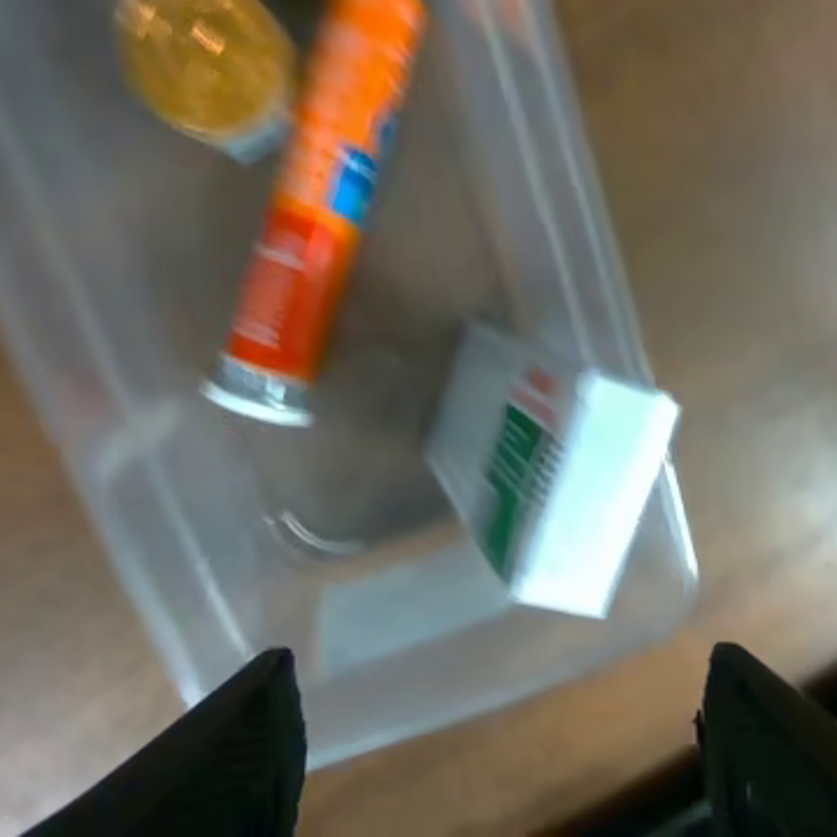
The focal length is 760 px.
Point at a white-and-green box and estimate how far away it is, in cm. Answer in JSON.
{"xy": [549, 466], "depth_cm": 16.0}
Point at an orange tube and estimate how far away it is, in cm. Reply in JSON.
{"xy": [317, 210], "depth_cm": 22.7}
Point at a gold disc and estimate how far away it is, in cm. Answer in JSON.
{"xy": [205, 54], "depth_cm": 19.3}
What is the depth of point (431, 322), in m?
0.272
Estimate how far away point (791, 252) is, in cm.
28.8
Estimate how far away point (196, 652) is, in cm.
28.2
